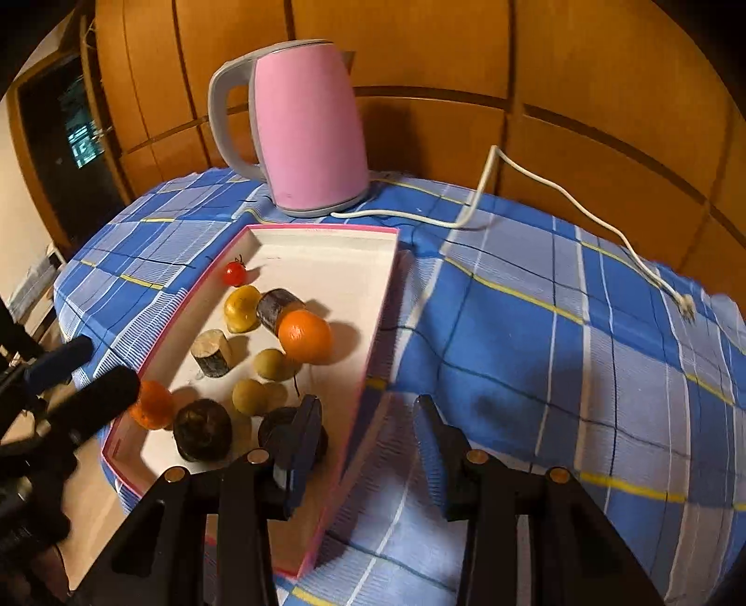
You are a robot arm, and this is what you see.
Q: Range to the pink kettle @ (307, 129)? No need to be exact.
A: 27 cm
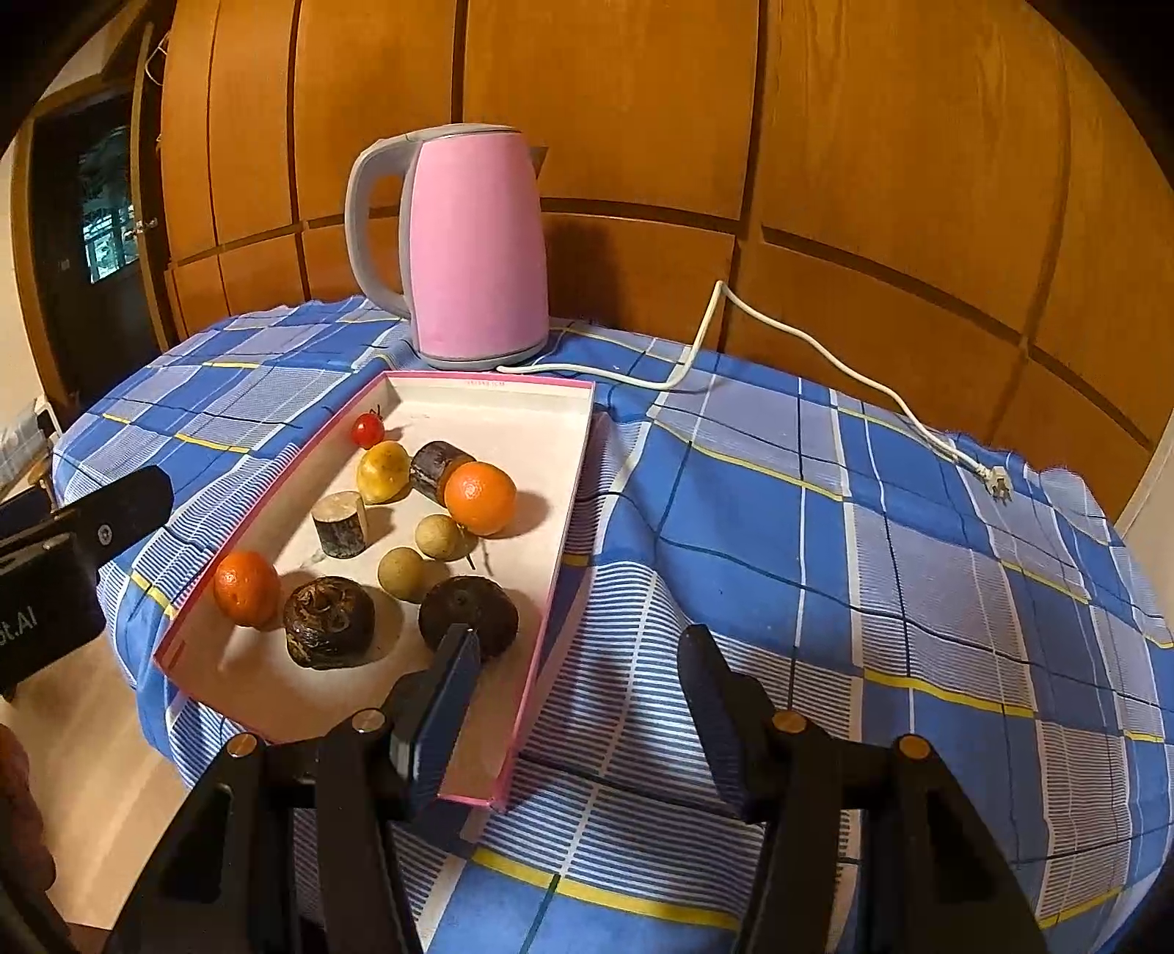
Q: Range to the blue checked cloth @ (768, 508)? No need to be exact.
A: 30 cm
